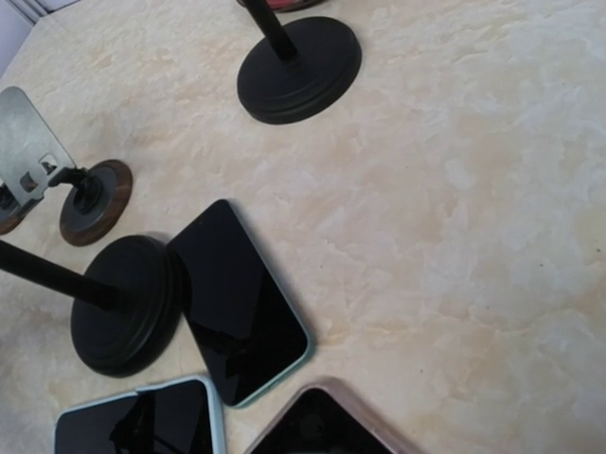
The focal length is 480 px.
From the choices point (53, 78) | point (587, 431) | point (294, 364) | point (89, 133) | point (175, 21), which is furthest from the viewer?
point (53, 78)

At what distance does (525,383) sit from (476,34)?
256mm

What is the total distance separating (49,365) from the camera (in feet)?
1.25

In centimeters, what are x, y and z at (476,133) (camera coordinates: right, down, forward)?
(11.8, -6.2, 30.5)

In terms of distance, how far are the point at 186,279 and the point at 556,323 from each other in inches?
9.60

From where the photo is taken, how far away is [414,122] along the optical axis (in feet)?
1.08

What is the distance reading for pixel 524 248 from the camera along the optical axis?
10.20 inches

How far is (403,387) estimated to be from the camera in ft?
0.83

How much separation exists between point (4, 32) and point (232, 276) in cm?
81.4

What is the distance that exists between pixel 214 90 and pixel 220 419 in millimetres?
300

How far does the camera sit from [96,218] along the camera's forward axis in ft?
1.38

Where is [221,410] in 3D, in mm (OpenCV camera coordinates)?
(-48, 114, 288)

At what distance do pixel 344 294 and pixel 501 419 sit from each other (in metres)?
0.12

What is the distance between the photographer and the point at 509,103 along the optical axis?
11.98 inches

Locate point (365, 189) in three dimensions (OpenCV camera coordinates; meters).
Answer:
(0.045, -0.025, 0.323)

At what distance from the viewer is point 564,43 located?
0.30 meters

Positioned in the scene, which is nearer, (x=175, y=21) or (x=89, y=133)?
(x=89, y=133)

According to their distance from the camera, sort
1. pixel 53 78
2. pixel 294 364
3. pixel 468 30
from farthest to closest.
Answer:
pixel 53 78 > pixel 468 30 > pixel 294 364

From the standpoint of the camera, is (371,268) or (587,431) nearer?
(587,431)

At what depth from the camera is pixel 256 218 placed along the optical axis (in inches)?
13.88

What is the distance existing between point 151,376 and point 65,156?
19.7cm

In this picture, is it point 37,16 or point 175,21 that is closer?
point 175,21

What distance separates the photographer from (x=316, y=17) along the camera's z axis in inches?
16.06
